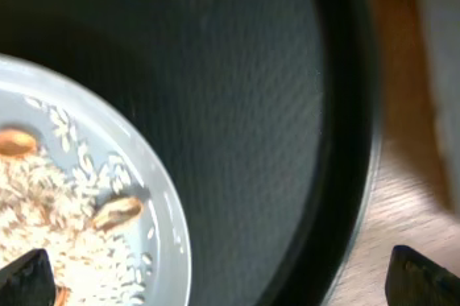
Where is the shallow black tray at (189, 5) relative to my fingertips, in my own frame?
Approximately 16mm to the left, 32mm up and 133mm forward.
